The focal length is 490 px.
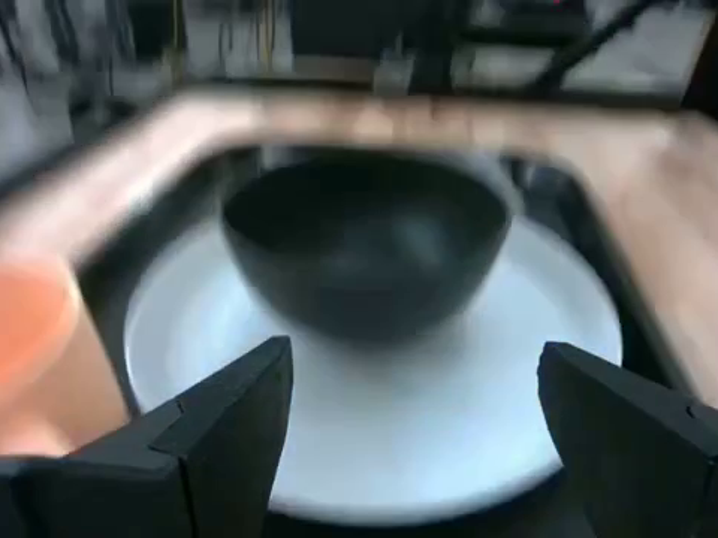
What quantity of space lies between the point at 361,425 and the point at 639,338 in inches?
6.30

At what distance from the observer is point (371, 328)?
8.74 inches

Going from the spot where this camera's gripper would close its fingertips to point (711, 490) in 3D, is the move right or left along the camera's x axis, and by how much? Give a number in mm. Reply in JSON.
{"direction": "right", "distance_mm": 30}

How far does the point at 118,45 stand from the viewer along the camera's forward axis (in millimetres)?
2792

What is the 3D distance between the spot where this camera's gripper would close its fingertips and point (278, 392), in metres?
0.033

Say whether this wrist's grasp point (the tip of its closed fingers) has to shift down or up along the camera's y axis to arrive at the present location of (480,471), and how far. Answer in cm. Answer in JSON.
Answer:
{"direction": "down", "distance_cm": 6.0}

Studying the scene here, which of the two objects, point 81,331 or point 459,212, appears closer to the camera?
point 81,331

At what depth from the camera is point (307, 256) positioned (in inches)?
11.70

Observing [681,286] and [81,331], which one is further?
[681,286]

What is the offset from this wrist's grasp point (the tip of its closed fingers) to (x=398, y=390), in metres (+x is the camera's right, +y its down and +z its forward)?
(0.005, 0.036, 0.111)

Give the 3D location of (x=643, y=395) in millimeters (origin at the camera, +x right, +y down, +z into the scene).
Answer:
(45, 20, 74)

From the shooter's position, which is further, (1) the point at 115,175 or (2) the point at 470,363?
(1) the point at 115,175

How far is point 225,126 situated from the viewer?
0.484 meters

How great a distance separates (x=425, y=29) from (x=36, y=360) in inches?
25.97

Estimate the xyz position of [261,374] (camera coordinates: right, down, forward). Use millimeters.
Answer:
(-17, 18, 85)

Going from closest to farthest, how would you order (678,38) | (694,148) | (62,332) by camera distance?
(62,332) → (694,148) → (678,38)

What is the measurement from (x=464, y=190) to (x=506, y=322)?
8.2 cm

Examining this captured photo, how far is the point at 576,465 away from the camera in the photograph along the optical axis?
8.8 centimetres

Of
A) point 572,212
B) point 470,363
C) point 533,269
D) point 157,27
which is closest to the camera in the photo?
point 470,363

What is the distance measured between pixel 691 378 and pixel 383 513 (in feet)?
0.563

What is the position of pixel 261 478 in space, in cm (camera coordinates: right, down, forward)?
(-1.7, 3.7, 8.5)

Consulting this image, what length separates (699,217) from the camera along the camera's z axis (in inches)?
14.11

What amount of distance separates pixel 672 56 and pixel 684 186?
0.356m

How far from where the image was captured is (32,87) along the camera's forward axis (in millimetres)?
3016

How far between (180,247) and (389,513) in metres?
0.195

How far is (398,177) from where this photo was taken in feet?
1.029

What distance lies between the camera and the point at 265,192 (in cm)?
27.9
